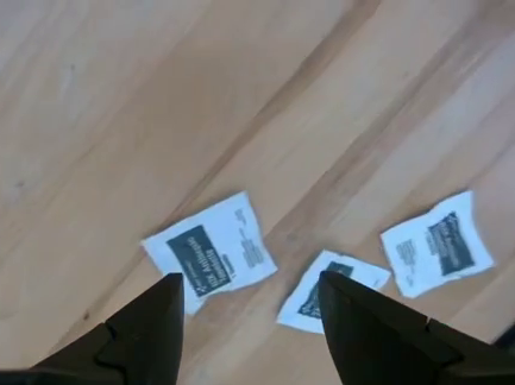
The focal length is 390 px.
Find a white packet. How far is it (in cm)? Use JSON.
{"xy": [437, 251], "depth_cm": 22.0}
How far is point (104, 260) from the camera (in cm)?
18.9
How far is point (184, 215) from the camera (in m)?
0.188
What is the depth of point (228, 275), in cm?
20.1
